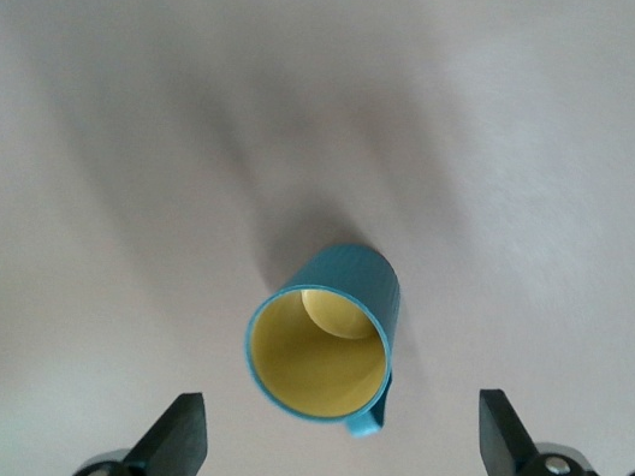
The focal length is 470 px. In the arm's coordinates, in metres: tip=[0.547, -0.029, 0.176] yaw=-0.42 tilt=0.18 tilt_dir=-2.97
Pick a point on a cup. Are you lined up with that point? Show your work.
Cup: at (325, 343)
Spot straight below the gripper: (379, 298)
Offset right in the picture ≈ -0.046 m
Offset up in the picture ≈ -0.054 m
Picture right, in the arm's axes = (cos(yaw), sin(yaw)) = (cos(-0.42), sin(-0.42)) = (0.913, -0.408)
Picture up, in the arm's axes = (-sin(yaw), cos(yaw)) = (0.408, 0.913)
Move = offset right × picture right + offset up × picture up = -0.046 × (0.913, -0.408) + (-0.054) × (0.408, 0.913) = (-0.064, -0.031) m
Target = tip + move = (0.547, -0.029) + (-0.064, -0.031) = (0.483, -0.060) m
Length of the move = √((-0.064)² + (-0.031)²) = 0.071 m
Lined up (within 0.02 m)? 0.071 ≥ 0.02, so no
